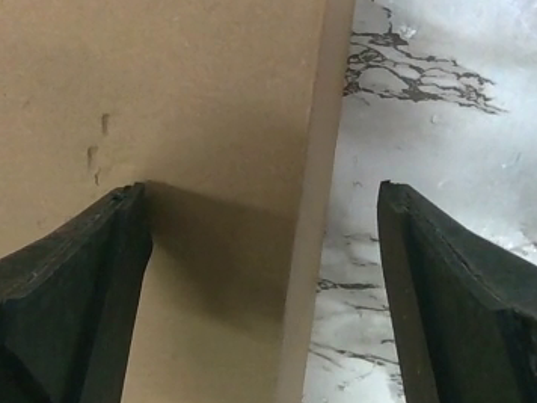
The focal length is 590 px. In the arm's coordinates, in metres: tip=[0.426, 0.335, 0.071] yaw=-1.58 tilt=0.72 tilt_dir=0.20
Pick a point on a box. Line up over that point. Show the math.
Box: at (61, 15)
Spot straight below the gripper: (268, 199)
Error right in the image ≈ -0.047 m
Error up in the image ≈ 0.047 m
Image right, in the arm's axes = (cos(yaw), sin(yaw)) = (cos(-1.58), sin(-1.58)) = (-0.009, -1.000)
Image up, in the arm's axes = (-sin(yaw), cos(yaw)) = (1.000, -0.009)
Move = error right · image right + error up · image up = -0.047 · (-0.009, -1.000) + 0.047 · (1.000, -0.009) = (0.047, 0.047) m
Target = tip + move = (0.426, 0.335) + (0.047, 0.047) = (0.473, 0.382) m
Length of the move = √(0.047² + 0.047²) = 0.066 m
Already lined up (within 0.02 m)? 0.066 ≥ 0.02, so no
